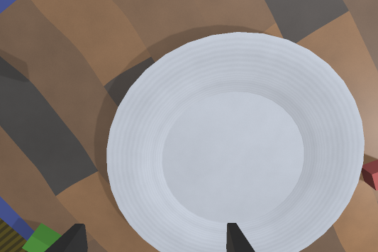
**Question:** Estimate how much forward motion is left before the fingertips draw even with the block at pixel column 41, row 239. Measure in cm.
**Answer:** Approx. 13.0 centimeters

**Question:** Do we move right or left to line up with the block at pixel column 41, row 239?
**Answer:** Left

